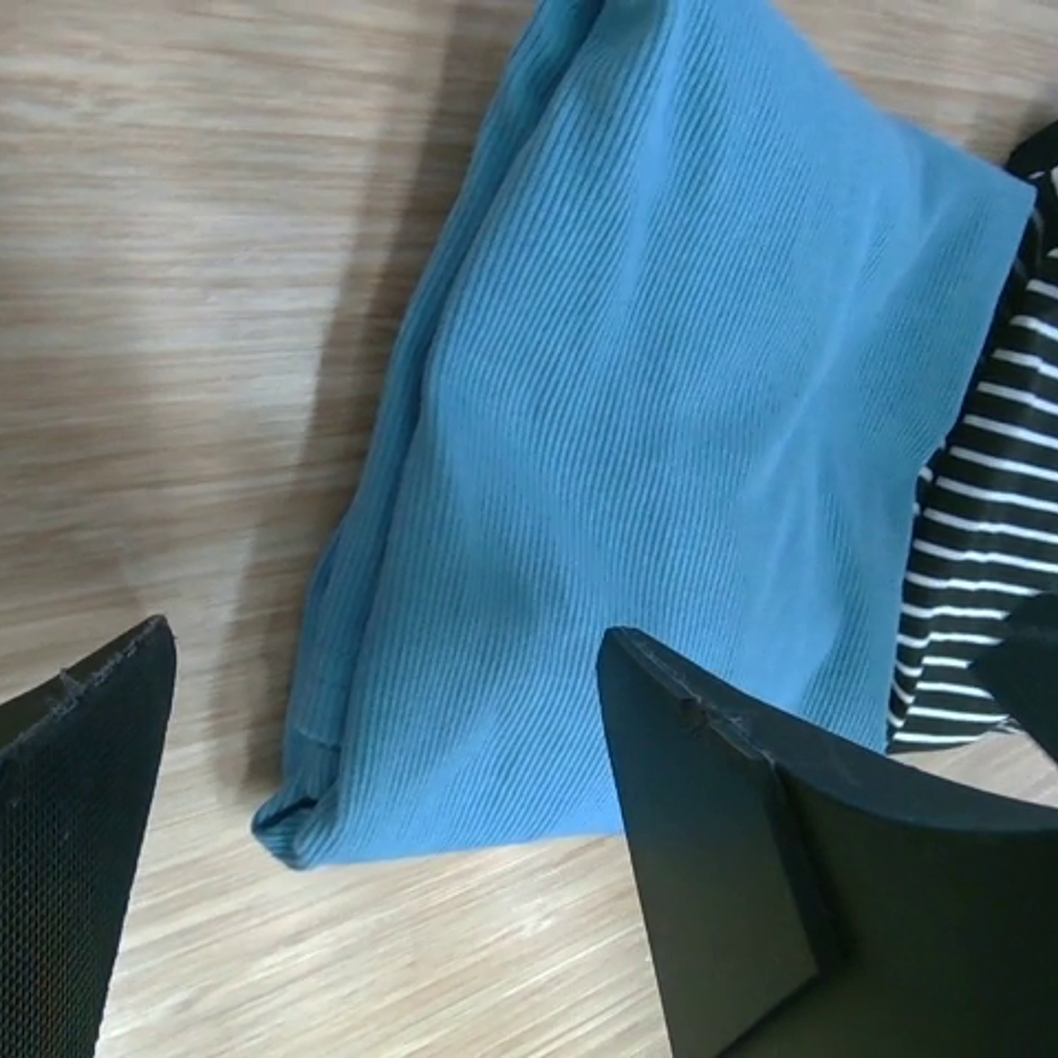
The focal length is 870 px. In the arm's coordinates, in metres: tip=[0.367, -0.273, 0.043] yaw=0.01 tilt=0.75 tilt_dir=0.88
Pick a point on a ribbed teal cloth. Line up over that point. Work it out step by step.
Ribbed teal cloth: pixel (702, 309)
Spot straight below the gripper: (381, 631)
Error right in the image ≈ 0.063 m
Error up in the image ≈ 0.053 m
Image right, in the arm's axes = (cos(yaw), sin(yaw)) = (cos(0.01), sin(0.01)) = (1.000, 0.010)
Image up, in the arm's axes = (-sin(yaw), cos(yaw)) = (-0.010, 1.000)
Move = error right × image right + error up × image up = 0.063 × (1.000, 0.010) + 0.053 × (-0.010, 1.000) = (0.062, 0.054) m
Target = tip + move = (0.367, -0.273) + (0.062, 0.054) = (0.429, -0.219) m
Length of the move = √(0.062² + 0.054²) = 0.082 m
Lined up to begin with (within 0.02 m)? 0.082 ≥ 0.02, so no
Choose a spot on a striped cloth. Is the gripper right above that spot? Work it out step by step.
Striped cloth: pixel (1015, 523)
Spot straight below the gripper: (381, 631)
Error right in the image ≈ 0.212 m
Error up in the image ≈ -0.013 m (measured in the arm's xy plane; from this camera angle, the point appears above the landing spot)
Image right, in the arm's axes = (cos(yaw), sin(yaw)) = (cos(0.01), sin(0.01)) = (1.000, 0.010)
Image up, in the arm's axes = (-sin(yaw), cos(yaw)) = (-0.010, 1.000)
Move = error right × image right + error up × image up = 0.212 × (1.000, 0.010) + (-0.013) × (-0.010, 1.000) = (0.212, -0.011) m
Target = tip + move = (0.367, -0.273) + (0.212, -0.011) = (0.579, -0.284) m
Length of the move = √(0.212² + (-0.011)²) = 0.212 m
Lined up (within 0.02 m)? 0.212 ≥ 0.02, so no
